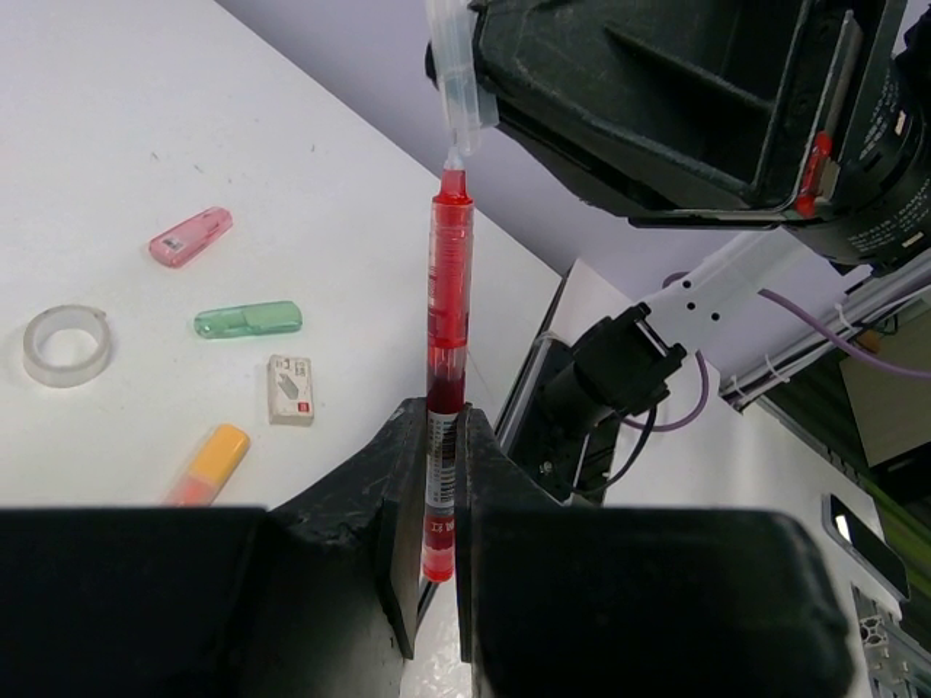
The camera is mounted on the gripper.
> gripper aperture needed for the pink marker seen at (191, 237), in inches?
Approximately 1.1in.
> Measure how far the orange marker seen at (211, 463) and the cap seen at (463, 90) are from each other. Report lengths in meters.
I'd say 0.332m.
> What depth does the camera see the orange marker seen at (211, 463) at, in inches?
It's 14.6in away.
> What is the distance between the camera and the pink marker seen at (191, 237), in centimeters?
The depth is 46.8cm.
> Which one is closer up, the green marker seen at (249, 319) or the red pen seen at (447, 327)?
Closer: the red pen
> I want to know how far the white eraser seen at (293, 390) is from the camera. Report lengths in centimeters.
Approximately 43.3cm.
